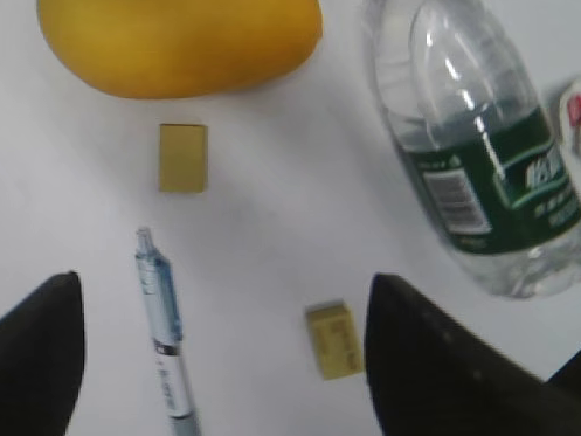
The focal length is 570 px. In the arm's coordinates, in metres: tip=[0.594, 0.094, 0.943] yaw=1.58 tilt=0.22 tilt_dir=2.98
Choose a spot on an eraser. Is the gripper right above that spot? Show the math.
Eraser: pixel (181, 140)
Spot straight below the gripper: (205, 180)
Offset right in the picture ≈ -0.012 m
Offset up in the picture ≈ 0.019 m
Picture right, in the arm's axes = (cos(yaw), sin(yaw)) = (cos(1.58), sin(1.58)) = (-0.009, 1.000)
Picture up, in the arm's axes = (-sin(yaw), cos(yaw)) = (-1.000, -0.009)
Move = offset right × picture right + offset up × picture up = -0.012 × (-0.009, 1.000) + 0.019 × (-1.000, -0.009) = (-0.019, -0.012) m
Target = tip + move = (0.594, 0.094) + (-0.019, -0.012) = (0.575, 0.082) m
Distance to move = √((-0.019)² + (-0.012)²) = 0.022 m
Lined up (within 0.02 m)? 0.022 ≥ 0.02, so no
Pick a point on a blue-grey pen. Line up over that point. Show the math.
Blue-grey pen: pixel (156, 272)
Spot straight below the gripper: (205, 180)
Offset right in the picture ≈ -0.024 m
Offset up in the picture ≈ -0.047 m
Picture right, in the arm's axes = (cos(yaw), sin(yaw)) = (cos(1.58), sin(1.58)) = (-0.009, 1.000)
Picture up, in the arm's axes = (-sin(yaw), cos(yaw)) = (-1.000, -0.009)
Move = offset right × picture right + offset up × picture up = -0.024 × (-0.009, 1.000) + (-0.047) × (-1.000, -0.009) = (0.047, -0.024) m
Target = tip + move = (0.594, 0.094) + (0.047, -0.024) = (0.641, 0.070) m
Distance to move = √(0.047² + (-0.024)²) = 0.053 m
Already lined up (within 0.02 m)? 0.053 ≥ 0.02, so no
